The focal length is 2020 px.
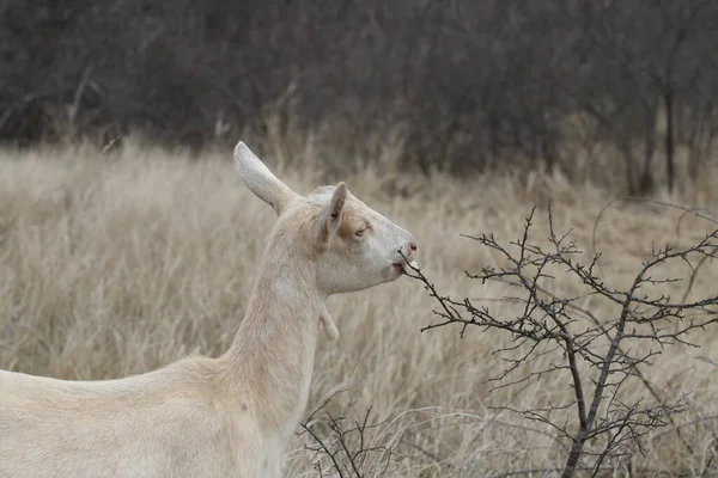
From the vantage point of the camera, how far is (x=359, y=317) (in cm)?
1003

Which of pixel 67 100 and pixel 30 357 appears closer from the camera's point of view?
pixel 30 357

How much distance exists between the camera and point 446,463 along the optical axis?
309 inches

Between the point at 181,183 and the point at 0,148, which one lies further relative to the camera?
the point at 0,148

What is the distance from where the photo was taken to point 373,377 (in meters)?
9.09

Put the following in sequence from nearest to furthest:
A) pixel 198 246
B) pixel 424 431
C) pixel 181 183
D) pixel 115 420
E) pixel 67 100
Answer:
pixel 115 420
pixel 424 431
pixel 198 246
pixel 181 183
pixel 67 100

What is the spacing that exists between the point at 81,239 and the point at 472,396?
3027mm

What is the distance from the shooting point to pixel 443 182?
22.3 metres

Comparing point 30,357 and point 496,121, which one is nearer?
point 30,357

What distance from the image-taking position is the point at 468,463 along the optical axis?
765cm

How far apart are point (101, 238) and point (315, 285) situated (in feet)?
19.2

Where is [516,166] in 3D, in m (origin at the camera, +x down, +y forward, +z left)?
(-0.83, 23.22, -1.81)

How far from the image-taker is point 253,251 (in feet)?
39.8

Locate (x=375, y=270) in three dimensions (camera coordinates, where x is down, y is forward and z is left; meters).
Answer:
(0.09, 5.71, -0.05)

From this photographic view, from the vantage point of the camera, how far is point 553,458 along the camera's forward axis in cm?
825

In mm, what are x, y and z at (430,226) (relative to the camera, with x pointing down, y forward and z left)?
(-106, 17109, -602)

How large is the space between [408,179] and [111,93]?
4.89 meters

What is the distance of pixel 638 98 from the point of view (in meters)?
22.5

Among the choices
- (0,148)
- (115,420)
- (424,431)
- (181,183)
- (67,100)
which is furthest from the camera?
(67,100)

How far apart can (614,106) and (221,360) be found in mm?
18454

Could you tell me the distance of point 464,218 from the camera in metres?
19.3

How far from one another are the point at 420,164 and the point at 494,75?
1.40 meters

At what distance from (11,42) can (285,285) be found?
20.6 m
